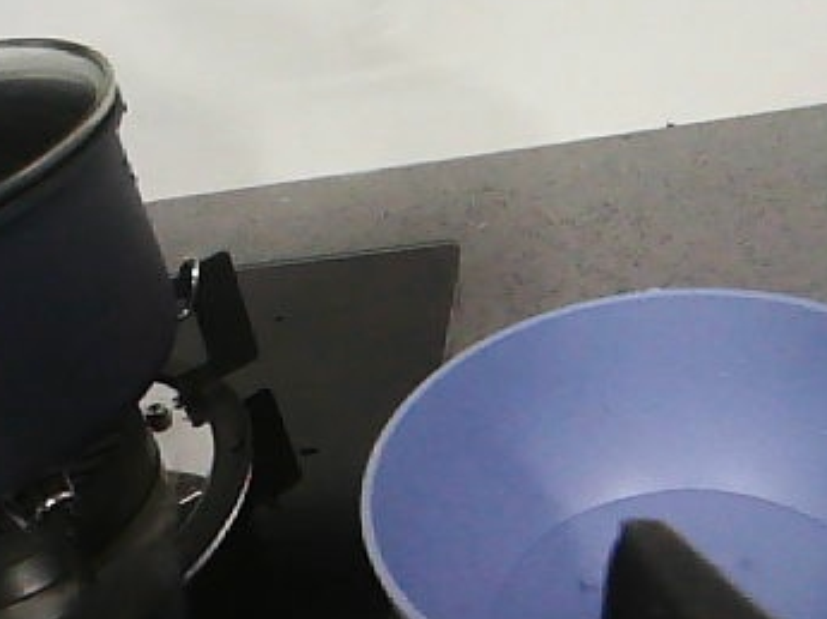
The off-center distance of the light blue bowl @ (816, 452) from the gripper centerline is 122 millimetres to the right.
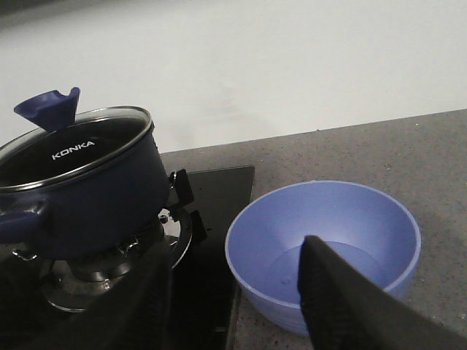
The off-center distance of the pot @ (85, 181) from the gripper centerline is 126 millimetres to the left.
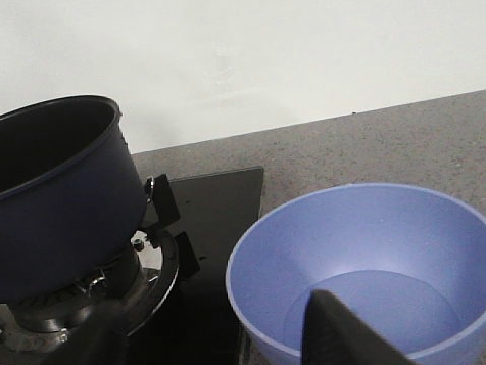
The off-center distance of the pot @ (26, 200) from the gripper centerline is 113 millimetres to the left.
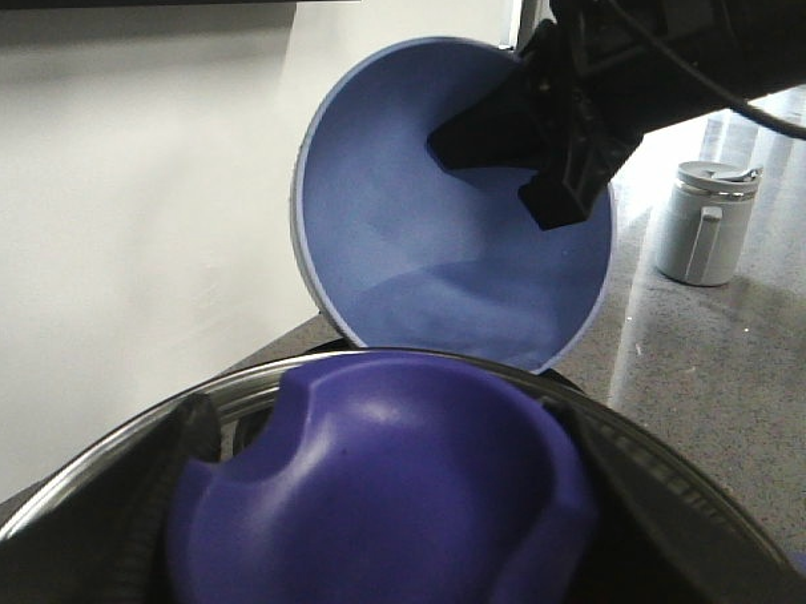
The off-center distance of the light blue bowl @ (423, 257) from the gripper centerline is 25 millimetres to the right.
